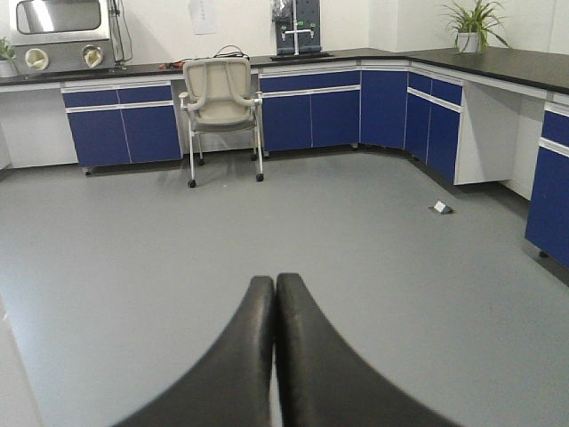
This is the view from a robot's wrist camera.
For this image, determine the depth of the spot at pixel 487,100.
239.5 centimeters.
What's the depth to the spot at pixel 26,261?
221.2 centimeters.
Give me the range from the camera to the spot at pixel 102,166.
362.6 centimeters.
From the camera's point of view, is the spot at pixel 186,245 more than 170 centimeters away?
Yes.
